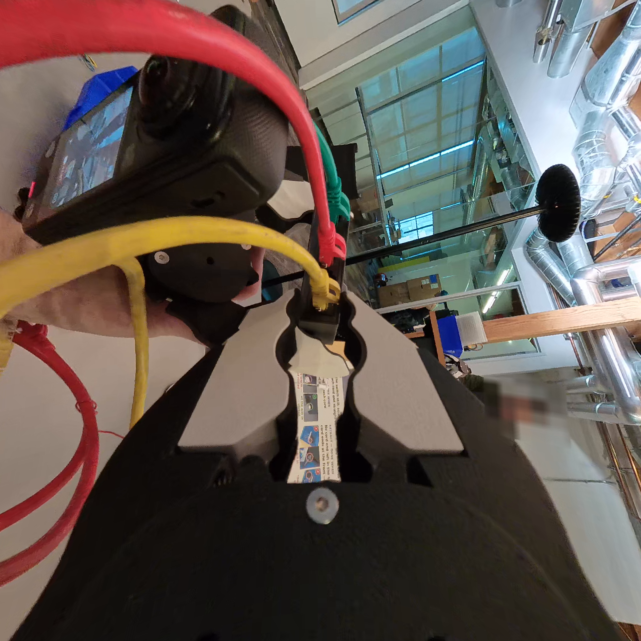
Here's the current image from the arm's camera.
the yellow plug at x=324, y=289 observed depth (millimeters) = 132
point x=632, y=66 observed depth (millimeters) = 1912
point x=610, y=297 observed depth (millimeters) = 2453
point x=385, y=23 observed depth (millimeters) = 3795
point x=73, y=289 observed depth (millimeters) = 139
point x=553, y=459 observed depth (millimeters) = 3451
